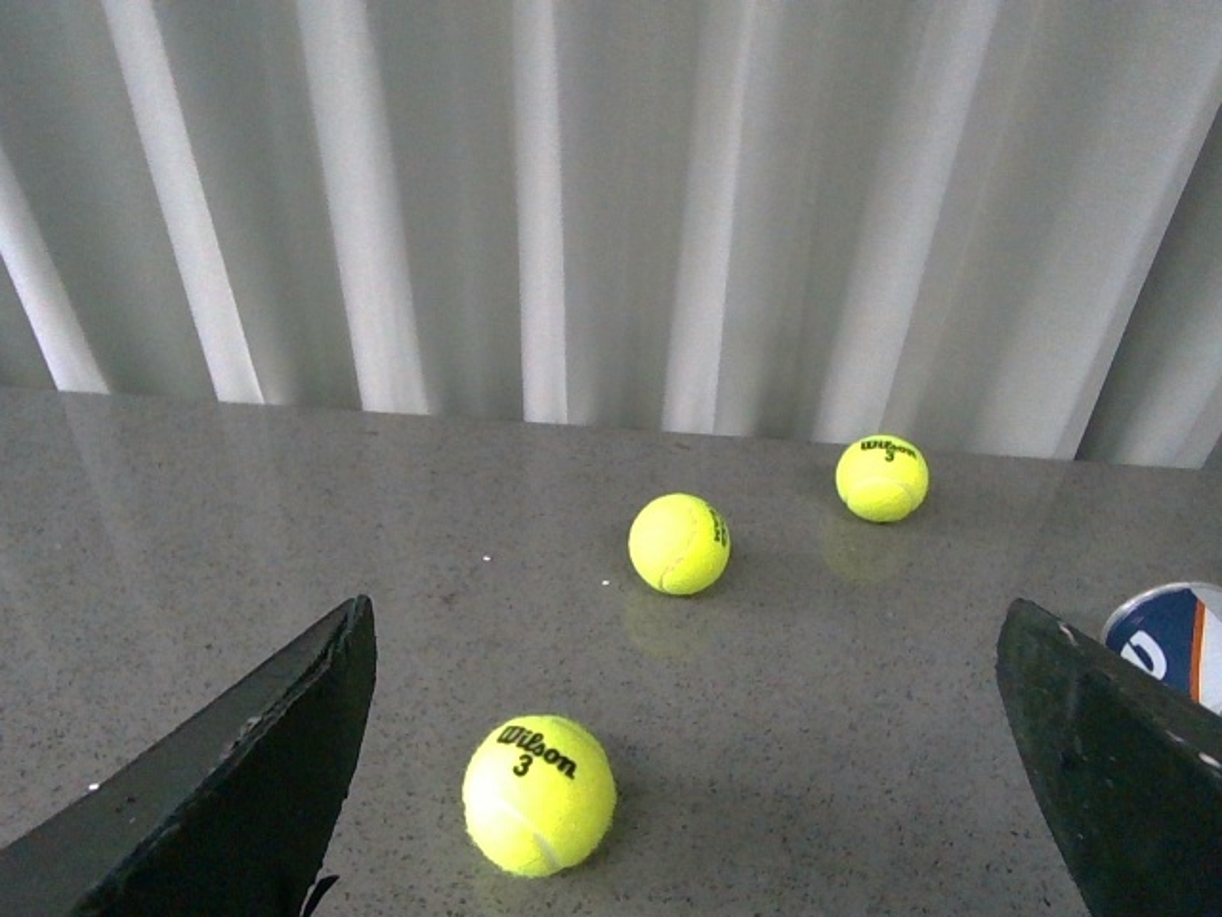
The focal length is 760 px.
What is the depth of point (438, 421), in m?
0.719
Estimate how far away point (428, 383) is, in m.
0.715
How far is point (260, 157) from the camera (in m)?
0.625
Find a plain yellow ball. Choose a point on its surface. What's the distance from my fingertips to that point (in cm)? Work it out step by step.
Where the fingertips would meet: pixel (677, 630), depth ≈ 10.2 cm
Plain yellow ball: pixel (881, 472), depth ≈ 57.9 cm
Forward = object depth - fingertip depth = 57.9 - 10.2 = 47.7 cm
Right of the fingertips ≈ 19.7 cm
Down from the fingertips ≈ -1.9 cm
Total distance = √(forward² + right² + down²) = √(47.7² + 19.7² + (-1.9)²) = 51.6 cm
